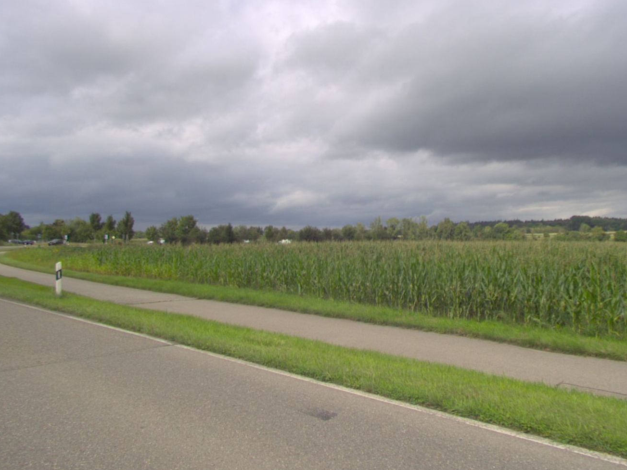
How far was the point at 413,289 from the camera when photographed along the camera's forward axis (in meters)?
12.9

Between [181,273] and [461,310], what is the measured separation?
1465 cm

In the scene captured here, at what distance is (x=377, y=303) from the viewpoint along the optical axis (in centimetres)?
1454

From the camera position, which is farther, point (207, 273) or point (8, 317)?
point (207, 273)

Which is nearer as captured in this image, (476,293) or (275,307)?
(476,293)

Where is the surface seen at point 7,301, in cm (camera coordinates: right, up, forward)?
(-835, -176, 1340)

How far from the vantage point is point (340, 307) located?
13.4m

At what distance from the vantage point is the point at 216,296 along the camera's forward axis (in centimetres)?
1650

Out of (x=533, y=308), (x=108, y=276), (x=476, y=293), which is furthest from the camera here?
(x=108, y=276)

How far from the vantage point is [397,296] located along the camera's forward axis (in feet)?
49.4

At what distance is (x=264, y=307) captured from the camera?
46.9ft

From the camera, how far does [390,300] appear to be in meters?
15.1

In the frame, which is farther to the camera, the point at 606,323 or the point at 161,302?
the point at 161,302

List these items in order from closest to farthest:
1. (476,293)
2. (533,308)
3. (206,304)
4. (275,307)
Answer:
(533,308), (476,293), (275,307), (206,304)

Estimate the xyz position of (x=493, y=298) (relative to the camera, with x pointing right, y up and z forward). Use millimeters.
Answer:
(4297, -1484, 11352)

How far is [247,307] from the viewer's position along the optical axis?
48.4 feet

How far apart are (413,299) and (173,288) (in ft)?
33.4

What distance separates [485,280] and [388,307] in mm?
3227

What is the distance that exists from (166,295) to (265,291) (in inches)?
155

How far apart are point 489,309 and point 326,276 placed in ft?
20.3

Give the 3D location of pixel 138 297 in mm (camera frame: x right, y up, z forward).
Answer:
(-6328, -2207, 17676)

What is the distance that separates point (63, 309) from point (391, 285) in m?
8.09

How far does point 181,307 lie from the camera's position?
591 inches
